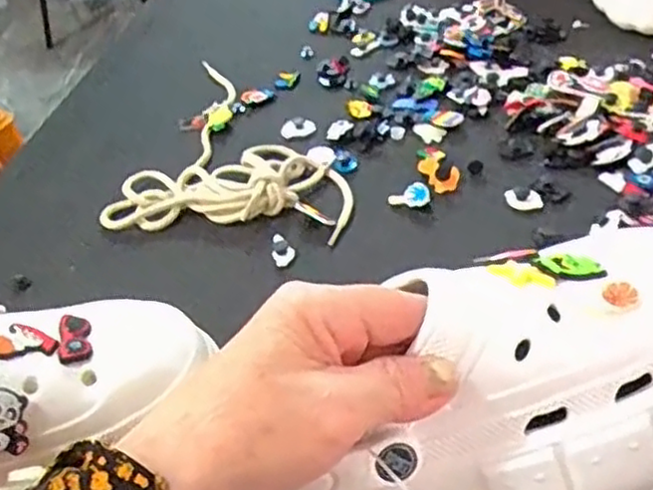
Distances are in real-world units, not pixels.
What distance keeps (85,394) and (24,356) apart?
1.29 inches

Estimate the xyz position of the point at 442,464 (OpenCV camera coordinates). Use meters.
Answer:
(0.044, 0.084, 0.279)

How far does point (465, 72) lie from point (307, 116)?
0.507ft

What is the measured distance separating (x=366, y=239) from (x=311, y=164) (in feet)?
0.319

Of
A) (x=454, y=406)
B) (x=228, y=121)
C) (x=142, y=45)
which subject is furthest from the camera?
(x=142, y=45)

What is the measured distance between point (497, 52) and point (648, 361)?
47.5cm

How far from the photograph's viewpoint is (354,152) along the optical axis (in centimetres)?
60.0

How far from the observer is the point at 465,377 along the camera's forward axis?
0.270 meters

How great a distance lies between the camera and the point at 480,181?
557mm

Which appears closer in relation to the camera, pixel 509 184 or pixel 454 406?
pixel 454 406

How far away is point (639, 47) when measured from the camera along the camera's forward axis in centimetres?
69.4

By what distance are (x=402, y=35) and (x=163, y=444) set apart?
59.8cm

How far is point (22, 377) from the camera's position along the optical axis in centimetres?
31.9

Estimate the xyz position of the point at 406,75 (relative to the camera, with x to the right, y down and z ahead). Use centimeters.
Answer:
(7.5, -15.9, 68.5)

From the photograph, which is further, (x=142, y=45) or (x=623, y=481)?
(x=142, y=45)

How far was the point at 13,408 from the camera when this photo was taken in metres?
0.310

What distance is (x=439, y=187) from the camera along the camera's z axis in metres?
0.551

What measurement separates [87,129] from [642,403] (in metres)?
0.573

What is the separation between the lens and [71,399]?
324mm

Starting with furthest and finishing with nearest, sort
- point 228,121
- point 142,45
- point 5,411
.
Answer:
point 142,45 → point 228,121 → point 5,411

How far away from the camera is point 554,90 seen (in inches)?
24.94

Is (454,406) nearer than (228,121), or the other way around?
(454,406)

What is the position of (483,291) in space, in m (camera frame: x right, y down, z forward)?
(0.059, 0.017, 0.277)
